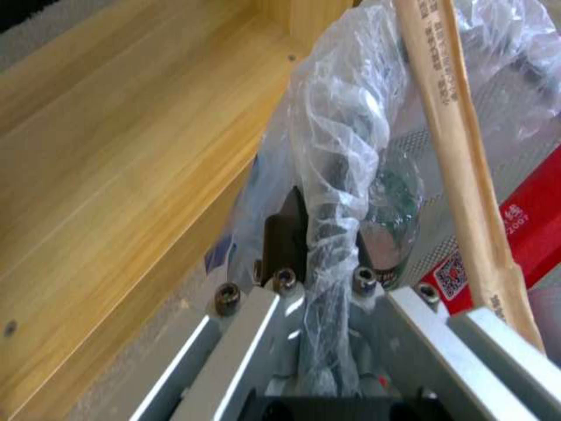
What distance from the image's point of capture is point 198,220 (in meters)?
0.396

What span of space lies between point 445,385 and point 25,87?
24.65 inches

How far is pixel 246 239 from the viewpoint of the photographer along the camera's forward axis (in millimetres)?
154

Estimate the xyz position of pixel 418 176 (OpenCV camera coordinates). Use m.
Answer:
(0.082, -0.016, 0.167)

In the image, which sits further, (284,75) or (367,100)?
(284,75)

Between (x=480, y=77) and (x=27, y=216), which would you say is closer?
(x=480, y=77)

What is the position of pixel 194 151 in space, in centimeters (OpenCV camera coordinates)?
(-12.6, -6.8, 42.7)

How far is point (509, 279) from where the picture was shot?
10.3 centimetres

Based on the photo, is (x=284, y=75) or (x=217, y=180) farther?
(x=284, y=75)

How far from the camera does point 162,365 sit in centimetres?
7.2

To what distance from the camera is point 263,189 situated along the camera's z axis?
153 millimetres

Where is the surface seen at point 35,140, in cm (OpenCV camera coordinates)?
(-36.6, -8.1, 42.3)

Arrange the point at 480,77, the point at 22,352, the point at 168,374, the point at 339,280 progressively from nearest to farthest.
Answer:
the point at 168,374, the point at 339,280, the point at 480,77, the point at 22,352

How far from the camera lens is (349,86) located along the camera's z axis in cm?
11.6

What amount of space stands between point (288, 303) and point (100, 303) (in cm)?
33.9

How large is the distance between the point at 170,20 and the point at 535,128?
1.836ft

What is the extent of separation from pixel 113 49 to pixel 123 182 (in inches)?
8.51

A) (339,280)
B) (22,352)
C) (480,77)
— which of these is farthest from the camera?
(22,352)

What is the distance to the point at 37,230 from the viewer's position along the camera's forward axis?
374 millimetres

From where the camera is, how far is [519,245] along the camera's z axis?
17.1cm

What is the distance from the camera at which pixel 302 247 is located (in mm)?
112

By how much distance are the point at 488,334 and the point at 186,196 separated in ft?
1.239

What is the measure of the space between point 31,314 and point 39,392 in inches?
2.75
